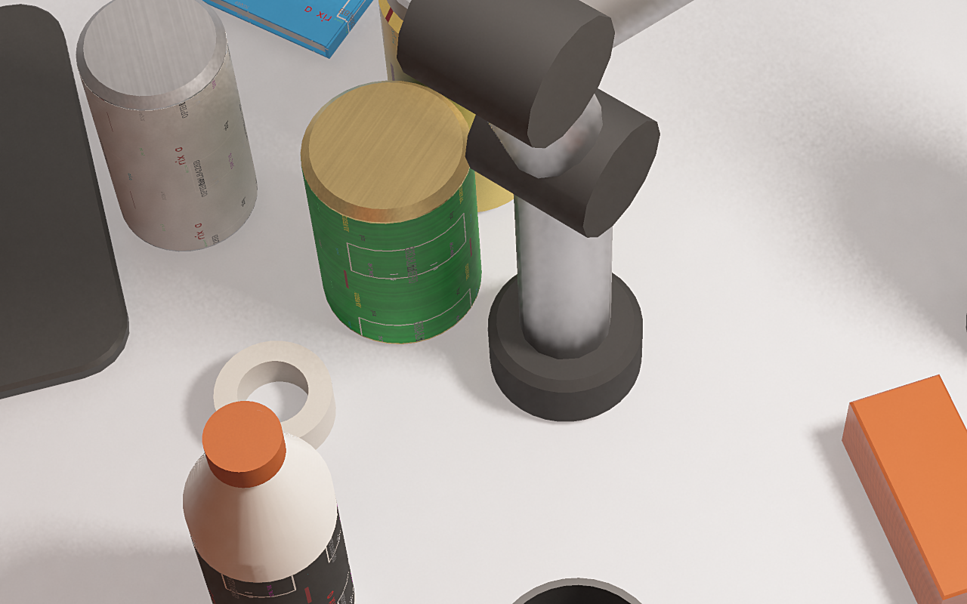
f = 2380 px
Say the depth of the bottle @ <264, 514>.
~35.3 inches
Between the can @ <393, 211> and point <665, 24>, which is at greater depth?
point <665, 24>
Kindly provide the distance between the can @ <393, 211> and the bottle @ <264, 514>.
~6.3 inches
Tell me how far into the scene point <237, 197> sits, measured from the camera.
~43.4 inches
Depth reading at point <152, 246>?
~44.2 inches
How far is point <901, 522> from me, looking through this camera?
~39.3 inches
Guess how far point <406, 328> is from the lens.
~42.2 inches
